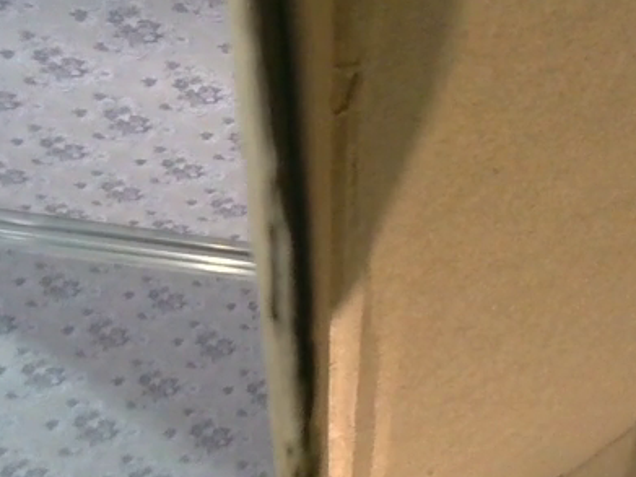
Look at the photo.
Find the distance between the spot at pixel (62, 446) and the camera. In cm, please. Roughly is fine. The camera is 66 cm from the spot at pixel (62, 446).
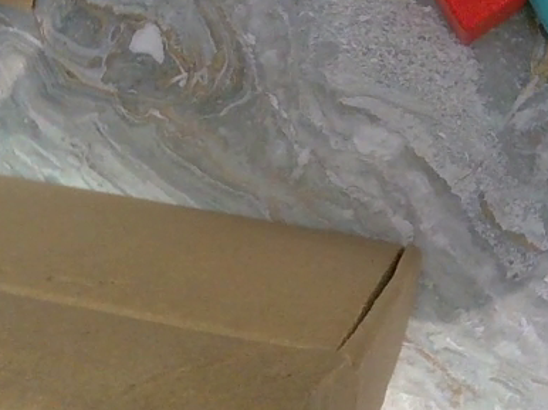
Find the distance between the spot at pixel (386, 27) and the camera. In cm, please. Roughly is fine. The camera is 27 cm from the spot at pixel (386, 27).
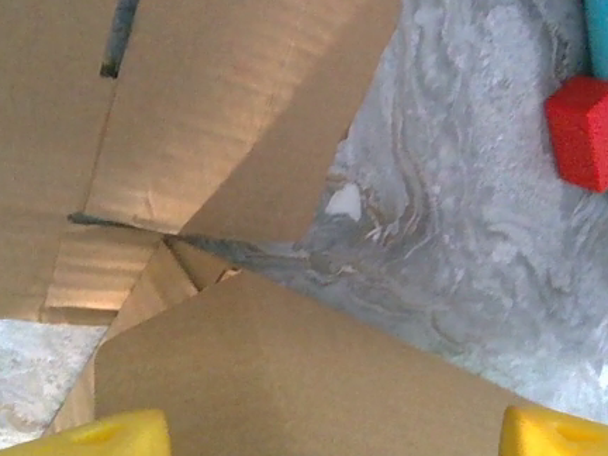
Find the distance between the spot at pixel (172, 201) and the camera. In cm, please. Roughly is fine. The camera is 22 cm from the spot at pixel (172, 201).
